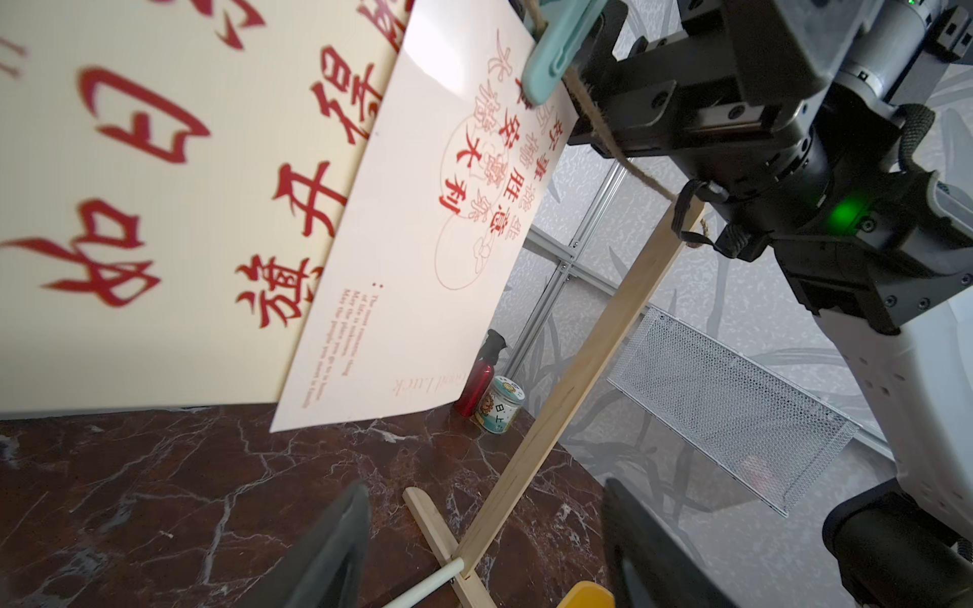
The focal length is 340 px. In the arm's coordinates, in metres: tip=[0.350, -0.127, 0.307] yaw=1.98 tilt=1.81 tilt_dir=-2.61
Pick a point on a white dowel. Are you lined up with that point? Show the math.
White dowel: at (437, 579)
Spot straight below the gripper: below the picture
Offset right in the picture: about 0.081 m
Offset up in the picture: about 0.220 m
Picture right, in the arm's axes = (cos(yaw), sin(yaw)) = (cos(1.98), sin(1.98)) = (-0.398, 0.917)
Picture up, in the arm's axes = (-sin(yaw), cos(yaw)) = (-0.917, -0.398)
Move = offset right * picture right + offset up * picture up = 0.081 * (-0.398, 0.917) + 0.220 * (-0.917, -0.398) = (-0.234, -0.013) m
Target = tip + move = (0.350, -0.127) + (-0.234, -0.013) = (0.116, -0.140) m
Distance to move = sqrt((-0.234)^2 + (-0.013)^2) = 0.234 m
Lined up (within 0.02 m)? 0.234 >= 0.02, so no
